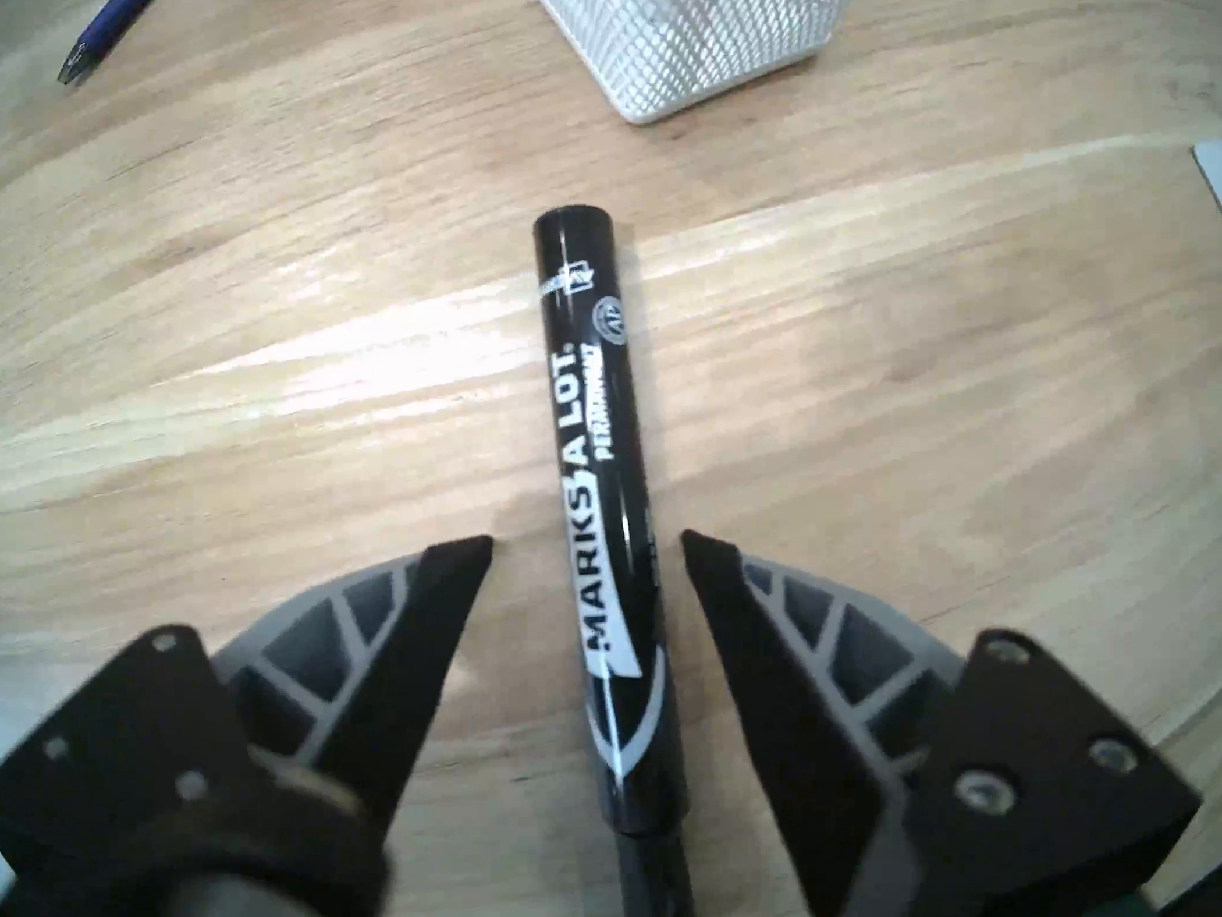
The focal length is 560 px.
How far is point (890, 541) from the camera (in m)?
0.125
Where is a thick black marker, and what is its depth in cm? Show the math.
Location: (606, 498)
Endpoints: (575, 598), (660, 588)
Size in the image = √((660 − 575)² + (598 − 588)²) = 86 px
Physical size ≈ 1.6 cm
Distance from the camera = focal length × physical size / size in the image = 560 × 1.6 / 86 = 10.4 cm
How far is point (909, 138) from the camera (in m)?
0.149
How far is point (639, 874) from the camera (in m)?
0.092
